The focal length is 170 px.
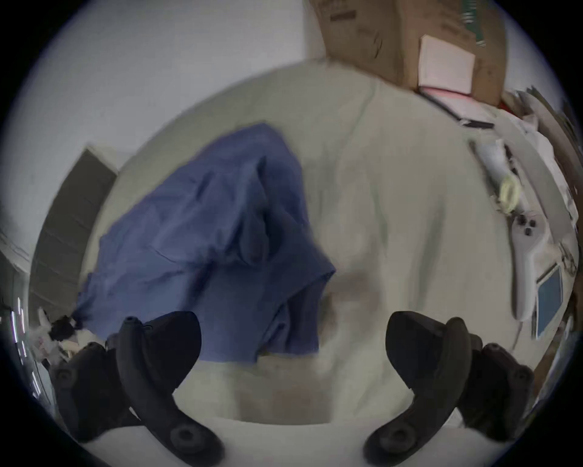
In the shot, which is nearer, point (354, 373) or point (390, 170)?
point (354, 373)

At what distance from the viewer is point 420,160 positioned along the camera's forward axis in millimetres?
141

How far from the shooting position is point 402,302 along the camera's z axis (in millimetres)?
100

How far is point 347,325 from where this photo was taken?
10.5cm

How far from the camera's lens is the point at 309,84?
288 millimetres

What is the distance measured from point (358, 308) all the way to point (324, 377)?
56mm

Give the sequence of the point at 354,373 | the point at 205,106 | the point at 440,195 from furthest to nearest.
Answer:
1. the point at 205,106
2. the point at 440,195
3. the point at 354,373

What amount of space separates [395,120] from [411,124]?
2.4 centimetres

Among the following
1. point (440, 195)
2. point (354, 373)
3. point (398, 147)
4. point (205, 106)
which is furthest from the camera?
point (205, 106)

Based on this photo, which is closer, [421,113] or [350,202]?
[350,202]

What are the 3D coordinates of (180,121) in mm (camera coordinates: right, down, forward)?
(-426, -429, 478)

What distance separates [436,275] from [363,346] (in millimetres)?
77

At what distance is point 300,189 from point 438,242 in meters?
0.13

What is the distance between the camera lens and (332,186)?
0.510ft

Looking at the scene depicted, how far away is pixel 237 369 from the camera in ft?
0.35

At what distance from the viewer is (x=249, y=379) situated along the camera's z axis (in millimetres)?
102

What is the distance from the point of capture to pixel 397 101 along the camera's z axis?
7.69 inches

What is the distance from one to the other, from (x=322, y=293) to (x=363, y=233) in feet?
0.19

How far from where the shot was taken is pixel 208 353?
4.48 inches

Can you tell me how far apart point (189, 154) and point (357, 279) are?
35.2 centimetres

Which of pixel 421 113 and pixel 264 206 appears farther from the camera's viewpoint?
pixel 421 113

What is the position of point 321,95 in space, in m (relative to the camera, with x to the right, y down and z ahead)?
(0.055, -0.251, 0.247)

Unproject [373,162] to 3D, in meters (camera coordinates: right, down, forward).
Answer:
(0.084, -0.073, 0.155)
